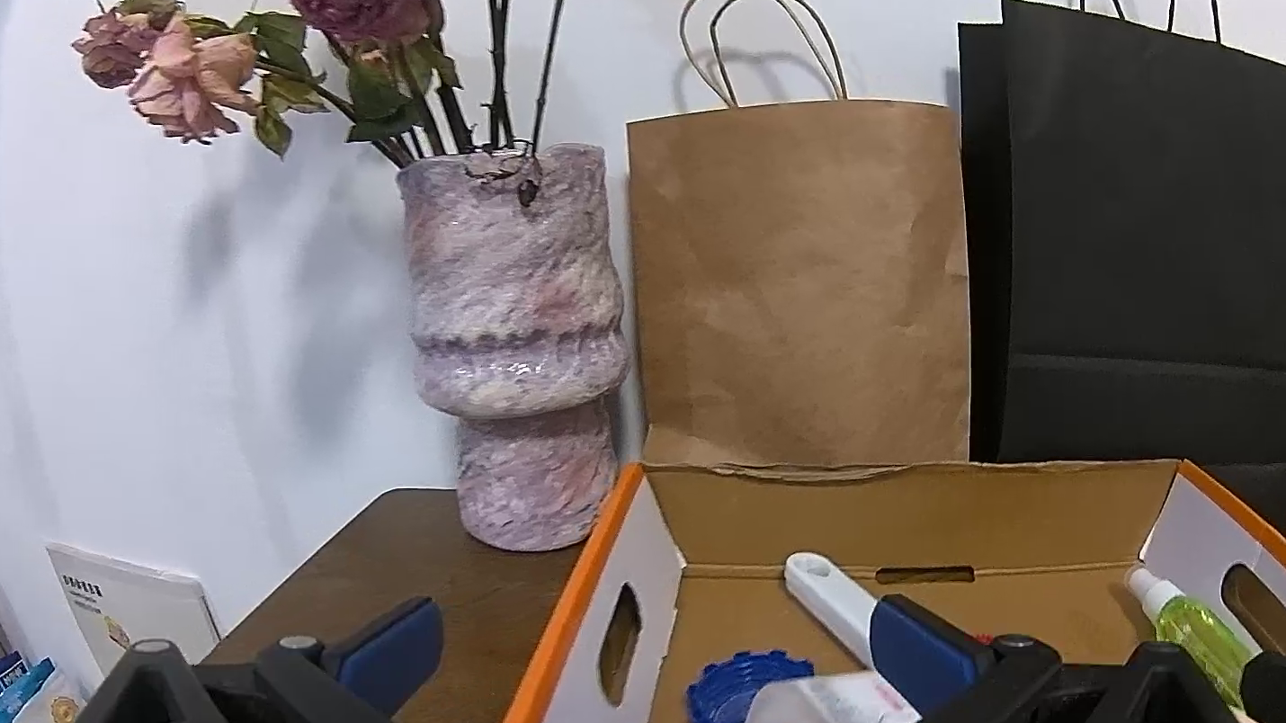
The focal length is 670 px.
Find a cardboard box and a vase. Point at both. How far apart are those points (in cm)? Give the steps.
Cardboard box: at (674, 584), depth ≈ 35.0 cm
Vase: at (519, 340), depth ≈ 35.7 cm
Difference in the image plane ≈ 15.5 cm
Depth difference = 35.7 - 35.0 = 0.7 cm
Distance = sqrt(difference in the image plane^2 + depth difference^2) = sqrt(15.5^2 + 0.7^2) = 15.5 cm
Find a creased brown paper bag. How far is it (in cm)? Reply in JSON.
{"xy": [799, 239], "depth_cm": 37.6}
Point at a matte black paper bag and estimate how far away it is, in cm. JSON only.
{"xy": [1148, 178], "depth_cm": 28.2}
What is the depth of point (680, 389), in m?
0.429
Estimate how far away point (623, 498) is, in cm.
32.1
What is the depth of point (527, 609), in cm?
36.1
